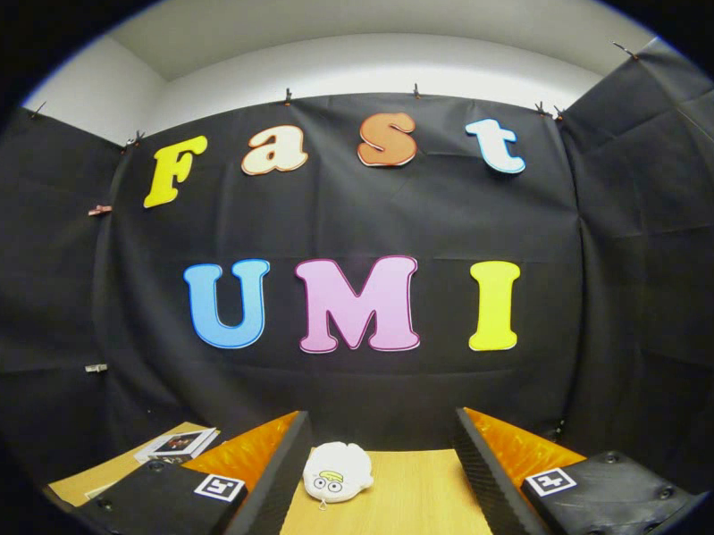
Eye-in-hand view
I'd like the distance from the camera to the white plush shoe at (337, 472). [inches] 18.3 inches
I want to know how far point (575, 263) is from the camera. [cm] 85.5 centimetres
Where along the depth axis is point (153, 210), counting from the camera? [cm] 97.1 centimetres
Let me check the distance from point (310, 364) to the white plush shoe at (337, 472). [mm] 426 millimetres
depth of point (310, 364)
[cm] 85.6 centimetres
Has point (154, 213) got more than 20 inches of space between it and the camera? yes
